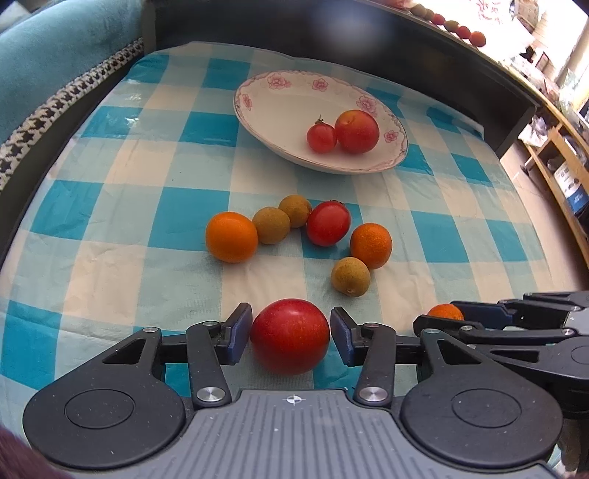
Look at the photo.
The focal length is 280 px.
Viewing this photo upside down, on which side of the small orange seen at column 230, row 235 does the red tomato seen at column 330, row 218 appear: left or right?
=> left
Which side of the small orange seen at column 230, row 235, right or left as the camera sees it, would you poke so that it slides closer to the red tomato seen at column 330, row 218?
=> left
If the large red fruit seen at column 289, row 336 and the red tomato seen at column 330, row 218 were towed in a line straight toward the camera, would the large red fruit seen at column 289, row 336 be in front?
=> yes
